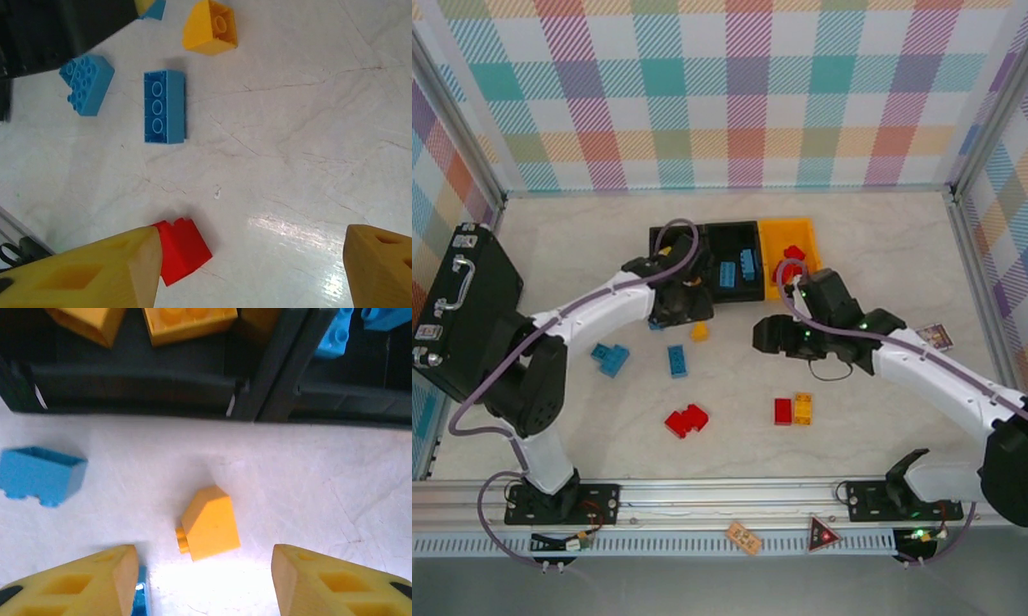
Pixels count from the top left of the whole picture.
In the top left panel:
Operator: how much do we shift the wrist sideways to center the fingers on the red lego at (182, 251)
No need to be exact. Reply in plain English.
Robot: About 5 centimetres left.
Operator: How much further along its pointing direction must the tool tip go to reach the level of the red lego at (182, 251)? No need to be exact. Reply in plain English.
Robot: It's 12 centimetres.
